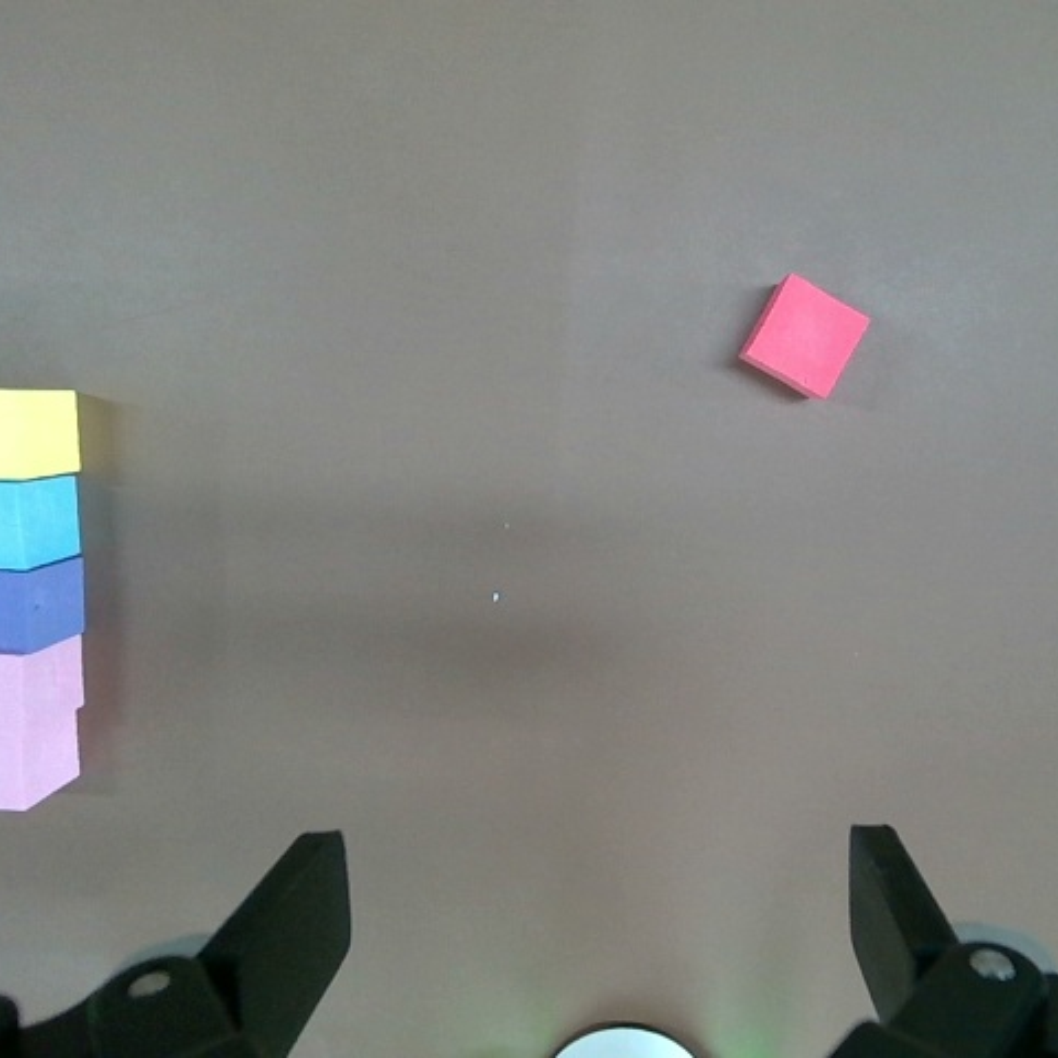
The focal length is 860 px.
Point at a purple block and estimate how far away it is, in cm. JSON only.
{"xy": [1, 611], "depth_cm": 58.8}
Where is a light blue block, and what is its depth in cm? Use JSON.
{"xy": [1, 523], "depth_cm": 57.9}
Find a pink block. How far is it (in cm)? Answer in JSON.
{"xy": [805, 340], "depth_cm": 55.6}
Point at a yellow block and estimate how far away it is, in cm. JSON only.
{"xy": [5, 435], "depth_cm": 57.2}
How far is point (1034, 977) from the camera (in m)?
0.100
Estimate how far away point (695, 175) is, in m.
0.593
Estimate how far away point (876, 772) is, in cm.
66.5
